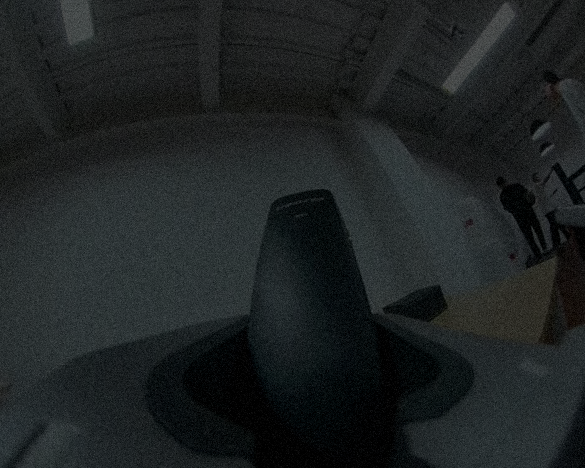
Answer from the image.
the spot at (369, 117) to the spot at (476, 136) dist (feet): 12.7
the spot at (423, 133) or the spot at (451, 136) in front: spot at (423, 133)
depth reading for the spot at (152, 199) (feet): 3.8
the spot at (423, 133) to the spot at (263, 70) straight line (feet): 8.0
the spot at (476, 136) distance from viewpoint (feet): 9.6
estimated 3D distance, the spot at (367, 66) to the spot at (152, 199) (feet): 7.5
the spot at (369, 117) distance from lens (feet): 5.7
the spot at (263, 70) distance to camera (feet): 4.8
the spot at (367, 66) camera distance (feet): 4.7
